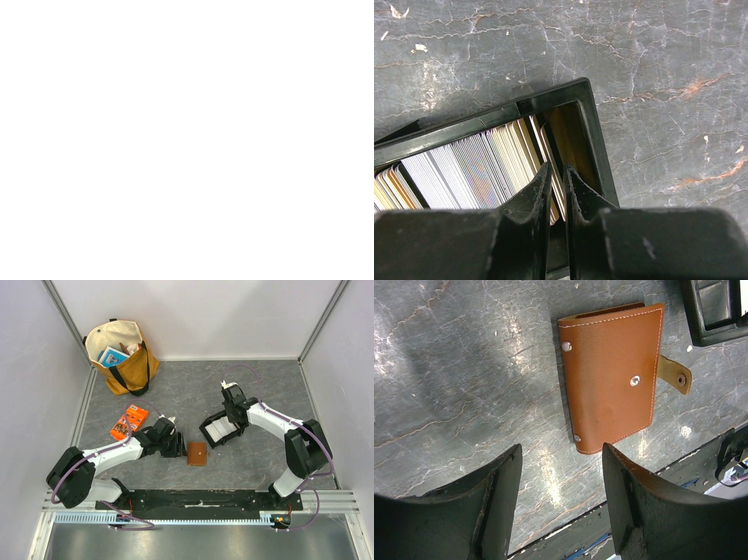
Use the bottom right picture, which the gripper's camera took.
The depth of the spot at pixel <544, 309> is 14.0cm.
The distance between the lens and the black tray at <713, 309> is 15.9cm.
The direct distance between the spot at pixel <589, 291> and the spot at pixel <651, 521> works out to 14.1cm.
